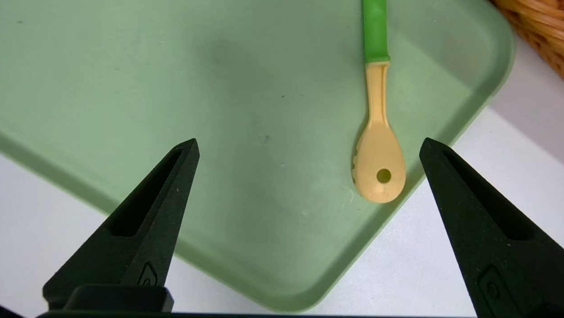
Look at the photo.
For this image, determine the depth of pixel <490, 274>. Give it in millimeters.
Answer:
74
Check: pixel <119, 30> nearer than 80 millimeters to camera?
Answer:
no
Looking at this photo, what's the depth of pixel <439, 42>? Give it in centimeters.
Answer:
19.7
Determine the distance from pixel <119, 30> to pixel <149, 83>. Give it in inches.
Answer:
1.5
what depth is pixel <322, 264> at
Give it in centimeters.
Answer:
23.8
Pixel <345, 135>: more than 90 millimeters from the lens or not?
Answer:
yes
